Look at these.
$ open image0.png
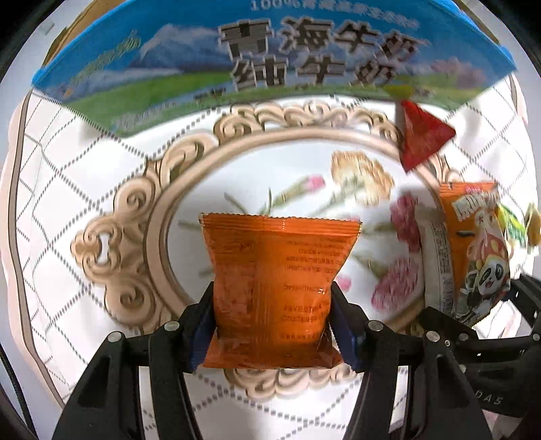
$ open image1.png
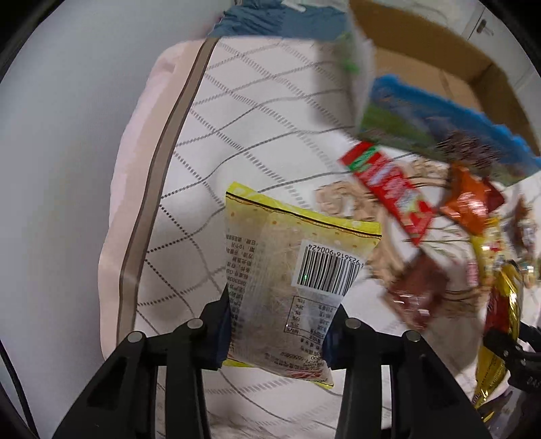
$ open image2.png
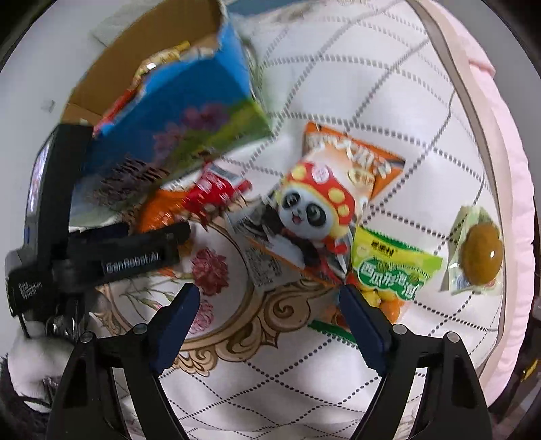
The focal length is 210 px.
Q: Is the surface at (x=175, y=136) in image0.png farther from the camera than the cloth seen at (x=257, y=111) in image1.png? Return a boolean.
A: false
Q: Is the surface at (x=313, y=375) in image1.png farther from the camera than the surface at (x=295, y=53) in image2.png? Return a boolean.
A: false
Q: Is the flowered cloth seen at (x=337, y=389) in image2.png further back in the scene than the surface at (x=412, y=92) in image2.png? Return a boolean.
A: true
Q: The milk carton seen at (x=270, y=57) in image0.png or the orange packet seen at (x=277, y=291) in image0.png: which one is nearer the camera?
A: orange packet
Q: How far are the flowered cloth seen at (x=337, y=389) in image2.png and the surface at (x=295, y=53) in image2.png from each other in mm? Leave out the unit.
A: 289
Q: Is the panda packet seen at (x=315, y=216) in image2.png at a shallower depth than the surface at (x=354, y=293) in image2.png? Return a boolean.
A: false
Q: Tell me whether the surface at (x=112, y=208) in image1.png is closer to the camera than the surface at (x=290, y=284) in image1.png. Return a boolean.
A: false
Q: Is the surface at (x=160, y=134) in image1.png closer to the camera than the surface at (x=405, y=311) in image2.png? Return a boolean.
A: false
